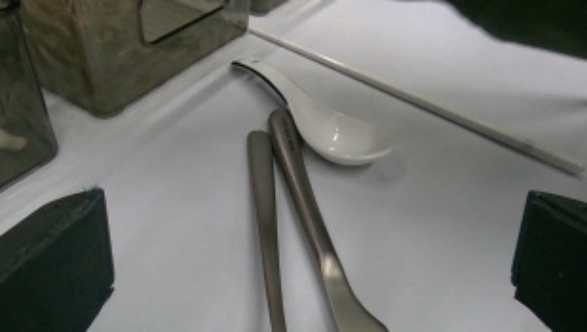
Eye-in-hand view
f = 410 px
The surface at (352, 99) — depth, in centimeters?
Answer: 28.0
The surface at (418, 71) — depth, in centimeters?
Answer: 32.0
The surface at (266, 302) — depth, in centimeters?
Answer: 16.7
